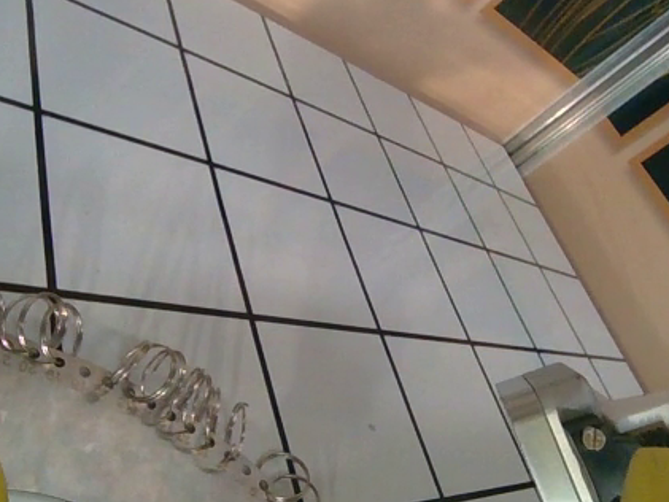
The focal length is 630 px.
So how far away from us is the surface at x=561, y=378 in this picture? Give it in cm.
~17.4 cm
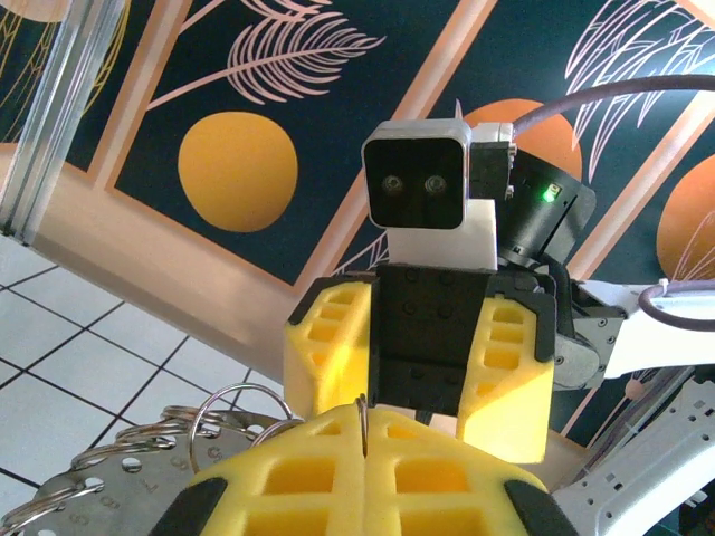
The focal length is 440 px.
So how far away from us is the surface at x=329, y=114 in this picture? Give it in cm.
~62.9 cm
